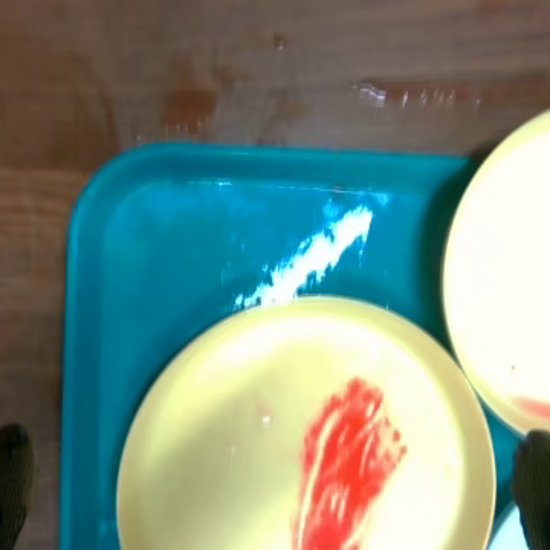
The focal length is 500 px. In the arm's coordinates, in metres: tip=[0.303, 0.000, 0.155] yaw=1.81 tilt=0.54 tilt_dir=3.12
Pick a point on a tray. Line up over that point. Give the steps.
Tray: pixel (167, 229)
Spot straight below the gripper: (225, 364)
Gap right in the picture ≈ -0.030 m
Gap up in the picture ≈ 0.067 m
Picture right, in the arm's axes = (cos(yaw), sin(yaw)) = (cos(1.81), sin(1.81)) = (-0.237, 0.972)
Picture up, in the arm's axes = (-sin(yaw), cos(yaw)) = (-0.972, -0.237)
Move = gap right * picture right + gap up * picture up = -0.030 * (-0.237, 0.972) + 0.067 * (-0.972, -0.237) = (-0.058, -0.045) m
New position = tip + move = (0.303, 0.000) + (-0.058, -0.045) = (0.245, -0.045) m
Length of the move = sqrt((-0.058)^2 + (-0.045)^2) = 0.073 m
Already lined up (within 0.02 m)? 0.073 >= 0.02, so no
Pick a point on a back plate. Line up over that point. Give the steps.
Back plate: pixel (549, 243)
Spot straight below the gripper: (225, 364)
Gap right in the picture ≈ 0.175 m
Gap up in the picture ≈ 0.065 m
Picture right, in the arm's axes = (cos(yaw), sin(yaw)) = (cos(1.81), sin(1.81)) = (-0.237, 0.972)
Picture up, in the arm's axes = (-sin(yaw), cos(yaw)) = (-0.972, -0.237)
Move = gap right * picture right + gap up * picture up = 0.175 * (-0.237, 0.972) + 0.065 * (-0.972, -0.237) = (-0.105, 0.155) m
New position = tip + move = (0.303, 0.000) + (-0.105, 0.155) = (0.198, 0.155) m
Length of the move = sqrt((-0.105)^2 + 0.155^2) = 0.187 m
Already lined up (within 0.02 m)? 0.187 >= 0.02, so no
